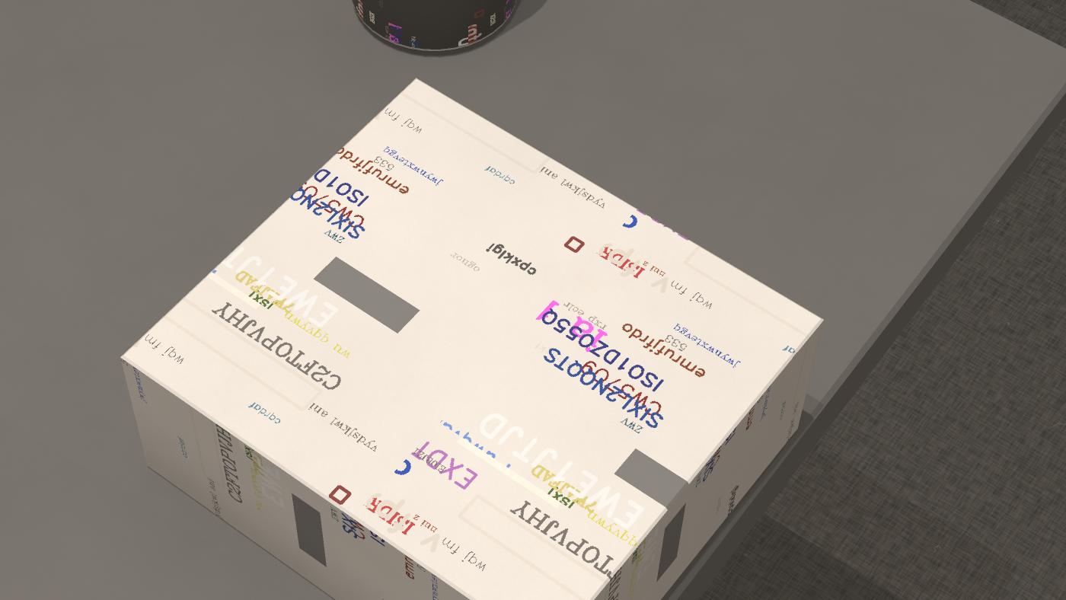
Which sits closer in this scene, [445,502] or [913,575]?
[445,502]

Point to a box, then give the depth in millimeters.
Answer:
(470,376), 634 millimeters

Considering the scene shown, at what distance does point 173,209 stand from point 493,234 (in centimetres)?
14.8

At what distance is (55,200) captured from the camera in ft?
2.475

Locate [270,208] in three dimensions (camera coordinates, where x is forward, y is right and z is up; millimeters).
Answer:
(755, -96, 34)

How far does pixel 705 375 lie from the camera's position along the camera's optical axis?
63.7 cm

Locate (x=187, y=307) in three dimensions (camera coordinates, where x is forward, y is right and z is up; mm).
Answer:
(647, -109, -2)

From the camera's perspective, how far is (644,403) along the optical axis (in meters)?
0.630

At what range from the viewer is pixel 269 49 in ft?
2.626

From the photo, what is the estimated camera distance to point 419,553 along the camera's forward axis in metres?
0.598

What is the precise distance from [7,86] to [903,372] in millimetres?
1014

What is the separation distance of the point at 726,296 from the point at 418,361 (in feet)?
0.329

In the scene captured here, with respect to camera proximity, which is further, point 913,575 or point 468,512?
point 913,575

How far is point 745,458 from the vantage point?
0.661 metres

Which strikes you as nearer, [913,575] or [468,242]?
[468,242]

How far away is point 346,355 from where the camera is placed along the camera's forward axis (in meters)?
0.638

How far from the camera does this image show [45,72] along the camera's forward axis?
79.0cm

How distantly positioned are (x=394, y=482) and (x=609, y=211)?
123 mm
